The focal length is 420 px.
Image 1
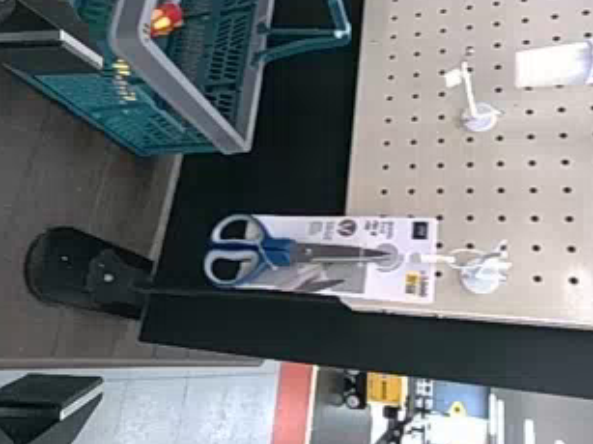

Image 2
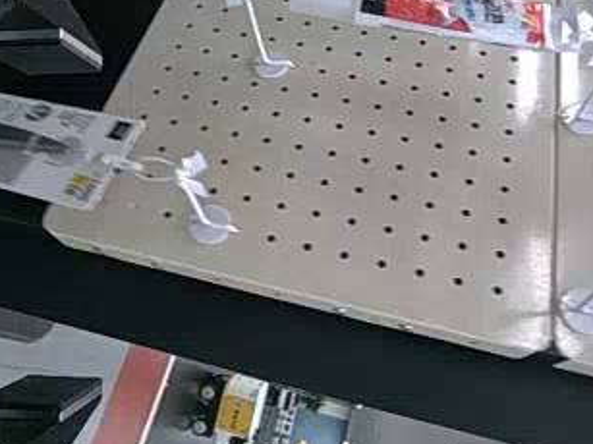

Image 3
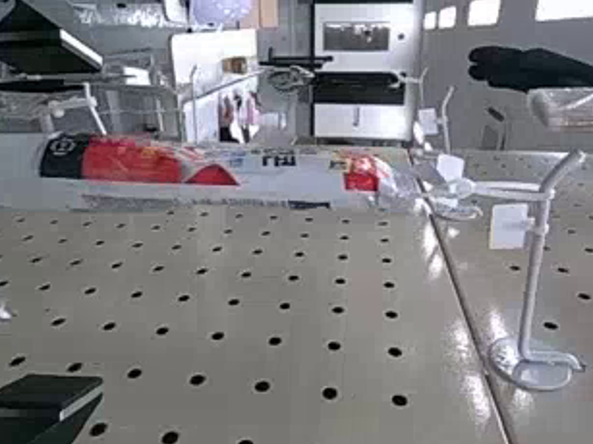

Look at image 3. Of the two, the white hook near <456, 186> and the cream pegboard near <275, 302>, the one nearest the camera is the white hook.
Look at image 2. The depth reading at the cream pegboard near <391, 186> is 344 millimetres.
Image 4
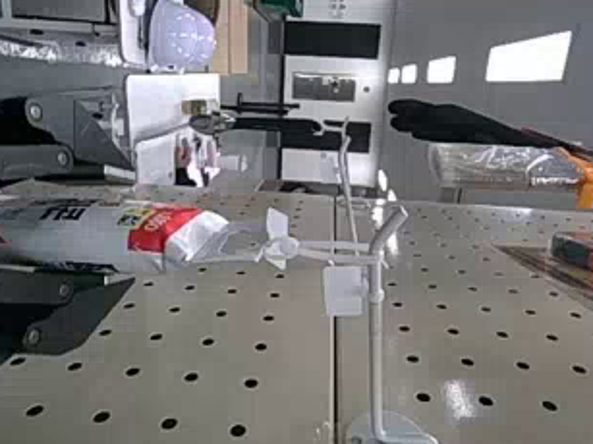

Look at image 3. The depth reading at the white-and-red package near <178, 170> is 152 millimetres.
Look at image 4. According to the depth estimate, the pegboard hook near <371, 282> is 140 millimetres from the camera.
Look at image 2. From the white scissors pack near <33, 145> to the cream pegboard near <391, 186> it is 256 millimetres.
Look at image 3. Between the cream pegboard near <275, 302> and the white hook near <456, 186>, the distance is 123 millimetres.
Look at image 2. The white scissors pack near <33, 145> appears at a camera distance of 265 millimetres.
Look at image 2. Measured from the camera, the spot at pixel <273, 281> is 316 millimetres away.
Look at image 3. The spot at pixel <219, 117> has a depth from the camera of 1818 millimetres.
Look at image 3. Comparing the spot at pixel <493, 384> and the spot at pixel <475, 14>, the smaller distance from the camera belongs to the spot at pixel <493, 384>.
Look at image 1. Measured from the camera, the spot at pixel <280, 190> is 531 millimetres away.
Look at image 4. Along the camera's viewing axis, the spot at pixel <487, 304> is 280 millimetres out.
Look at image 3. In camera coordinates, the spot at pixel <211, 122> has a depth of 1712 millimetres.
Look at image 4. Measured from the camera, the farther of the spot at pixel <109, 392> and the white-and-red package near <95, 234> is the spot at pixel <109, 392>.
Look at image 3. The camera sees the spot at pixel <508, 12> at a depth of 3107 millimetres.
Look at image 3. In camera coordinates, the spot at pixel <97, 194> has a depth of 159 millimetres.
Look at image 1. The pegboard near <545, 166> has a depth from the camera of 405 millimetres.
